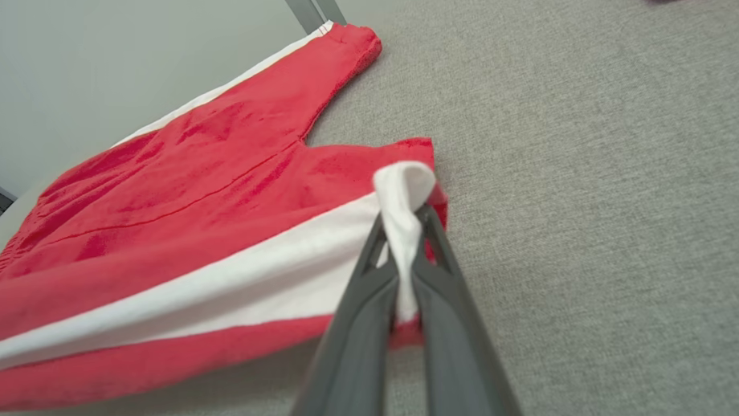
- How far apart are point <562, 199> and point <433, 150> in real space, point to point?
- I get 6.2 centimeters.
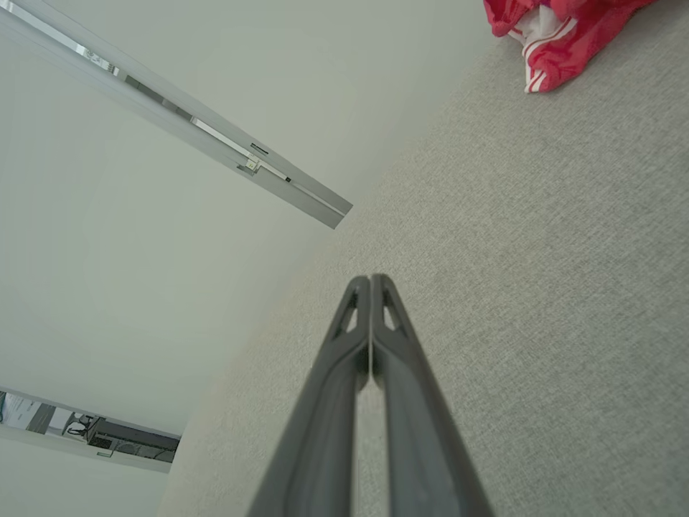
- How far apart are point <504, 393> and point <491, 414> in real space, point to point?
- I get 1.3 centimeters.
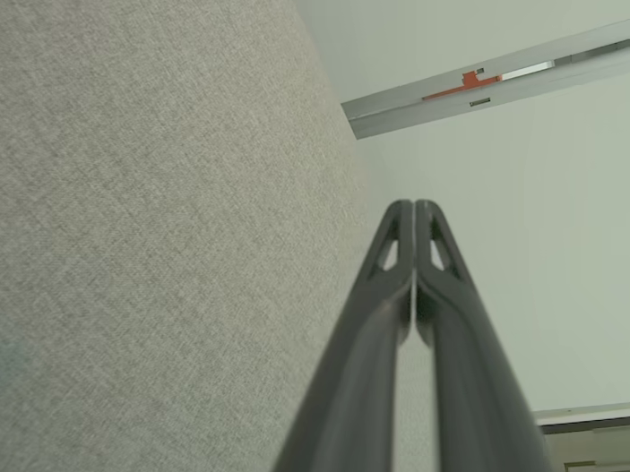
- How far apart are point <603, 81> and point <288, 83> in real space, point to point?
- I get 56.1 centimeters.
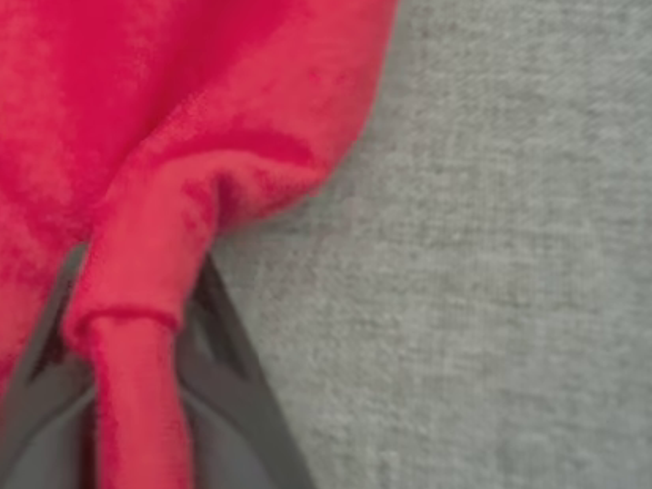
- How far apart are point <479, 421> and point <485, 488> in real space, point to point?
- I get 0.7 centimeters.
